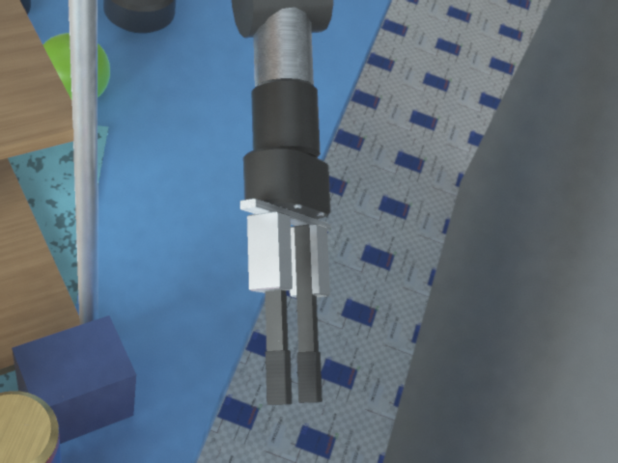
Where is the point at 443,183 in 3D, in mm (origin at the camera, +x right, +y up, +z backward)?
(314, 111, -2077)

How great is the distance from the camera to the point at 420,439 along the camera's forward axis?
4.297 ft

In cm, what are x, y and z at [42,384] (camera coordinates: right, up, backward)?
(-17.6, -10.1, -58.6)

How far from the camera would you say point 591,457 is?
1.952 feet

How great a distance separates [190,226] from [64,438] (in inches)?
8.60

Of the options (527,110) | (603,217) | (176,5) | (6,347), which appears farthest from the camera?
(527,110)

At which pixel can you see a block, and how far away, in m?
(79, 376), 0.594 m

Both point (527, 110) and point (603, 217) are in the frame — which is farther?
point (527, 110)

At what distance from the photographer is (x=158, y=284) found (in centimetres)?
72.8

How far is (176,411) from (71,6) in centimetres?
34.3

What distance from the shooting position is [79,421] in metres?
0.616

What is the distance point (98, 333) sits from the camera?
61.6 centimetres

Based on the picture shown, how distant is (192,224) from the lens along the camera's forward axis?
77.0 centimetres

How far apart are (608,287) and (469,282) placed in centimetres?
70.4

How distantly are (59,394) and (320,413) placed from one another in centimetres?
112.2

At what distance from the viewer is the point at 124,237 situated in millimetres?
749

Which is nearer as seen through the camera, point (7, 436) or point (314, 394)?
point (7, 436)

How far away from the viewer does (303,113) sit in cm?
61.1
